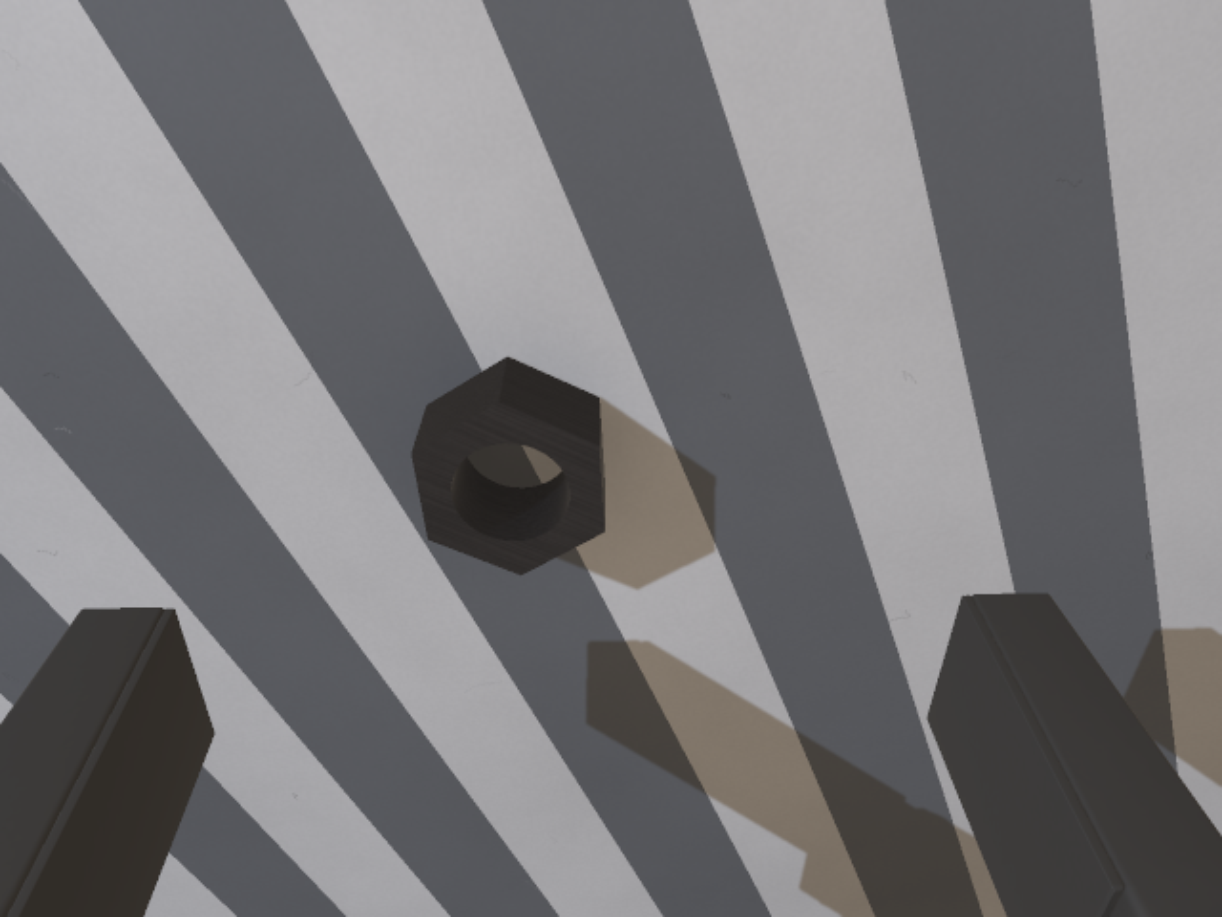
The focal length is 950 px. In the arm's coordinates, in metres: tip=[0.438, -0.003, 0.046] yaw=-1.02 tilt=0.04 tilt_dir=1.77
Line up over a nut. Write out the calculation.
Nut: pixel (499, 509)
Going straight down, the gripper lands at: (580, 529)
Error right in the picture ≈ -0.012 m
Error up in the picture ≈ -0.002 m
Picture right, in the arm's axes = (cos(yaw), sin(yaw)) = (cos(-1.02), sin(-1.02)) = (0.523, -0.852)
Picture up, in the arm's axes = (-sin(yaw), cos(yaw)) = (0.852, 0.523)
Move = error right · picture right + error up · picture up = -0.012 · (0.523, -0.852) + (-0.002) · (0.852, 0.523) = (-0.008, 0.009) m
Target = tip + move = (0.438, -0.003) + (-0.008, 0.009) = (0.430, 0.006) m
Length of the move = √((-0.008)² + 0.009²) = 0.012 m
Lined up before moving (within 0.02 m)? 0.012 < 0.02, so yes
